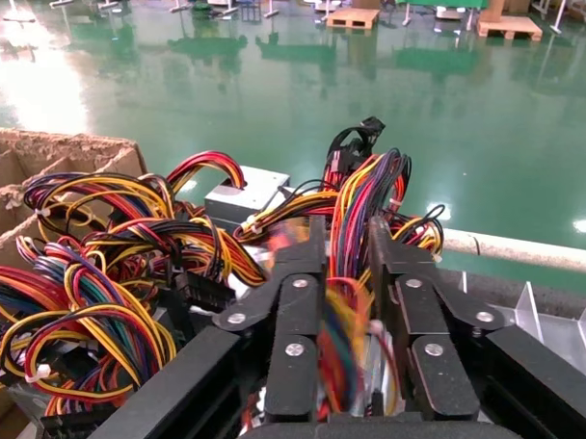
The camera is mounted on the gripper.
How far away does pixel (26, 401) sit from the point where this was shot?
[A] 12.4 centimeters [B] 27.1 centimeters [C] 5.6 centimeters [D] 2.6 centimeters

B

Would pixel (12, 357) be farther from the viewpoint than pixel (115, 102)?
[A] No [B] Yes

A

Pixel (416, 137) closer than 100 centimeters to the lens?
[A] Yes [B] No

B

Please compute the straight-line distance between pixel (12, 357) and pixel (416, 137).
[A] 2618.0 centimeters [B] 297.5 centimeters [C] 1268.0 centimeters [D] 614.1 centimeters

B

Distance of pixel (12, 158) from the lens?
[A] 51.6 centimeters [B] 29.6 centimeters [C] 17.0 centimeters

A

Checking: how far is pixel (175, 237) from pixel (153, 214)?
[A] 7.2 centimeters [B] 4.0 centimeters

A

